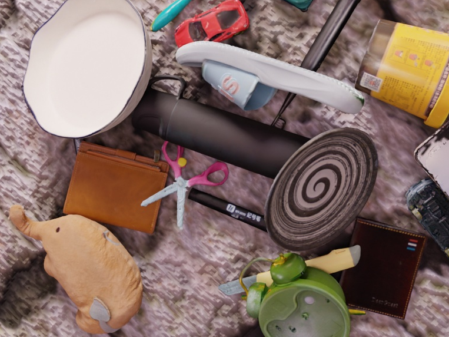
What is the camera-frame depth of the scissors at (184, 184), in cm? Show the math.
Edges: (168, 141), (143, 206)
Real span across the line of sight ≈ 9.5 cm
Apparent span = √((168 - 143)² + (206 - 141)²) = 70 px
Focal length ≈ 540 px
Depth = focal length × real span / apparent span = 540 × 9.5 / 70 = 73.3 cm
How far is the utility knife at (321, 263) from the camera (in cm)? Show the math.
Edges: (225, 294), (360, 253)
Real span across the line of sight ≈ 19.3 cm
Apparent span = √((360 - 225)² + (294 - 253)²) = 141 px
Depth = focal length × real span / apparent span = 540 × 19.3 / 141 = 73.9 cm
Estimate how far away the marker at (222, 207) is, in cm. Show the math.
Edges: (189, 191), (265, 224)
Real span across the line of sight ≈ 11.5 cm
Apparent span = √((265 - 189)² + (224 - 191)²) = 83 px
Depth = focal length × real span / apparent span = 540 × 11.5 / 83 = 74.8 cm
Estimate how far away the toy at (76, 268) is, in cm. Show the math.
Edges: (20, 205), (103, 333)
Real span across the line of sight ≈ 21.3 cm
Apparent span = √((103 - 20)² + (333 - 205)²) = 153 px
Depth = focal length × real span / apparent span = 540 × 21.3 / 153 = 75.2 cm
